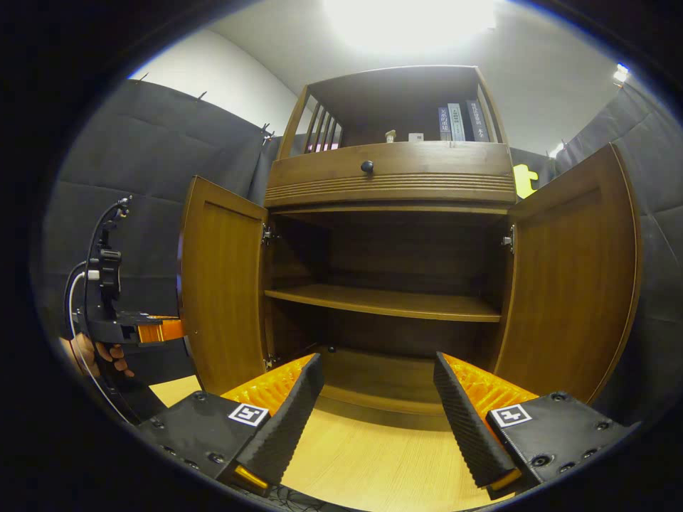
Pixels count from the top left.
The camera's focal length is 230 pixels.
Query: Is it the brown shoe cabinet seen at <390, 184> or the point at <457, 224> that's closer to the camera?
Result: the brown shoe cabinet seen at <390, 184>
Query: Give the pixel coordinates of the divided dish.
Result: can't see any divided dish
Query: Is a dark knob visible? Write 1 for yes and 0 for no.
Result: 1
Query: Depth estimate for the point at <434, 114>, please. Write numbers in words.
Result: six hundred fifteen millimetres
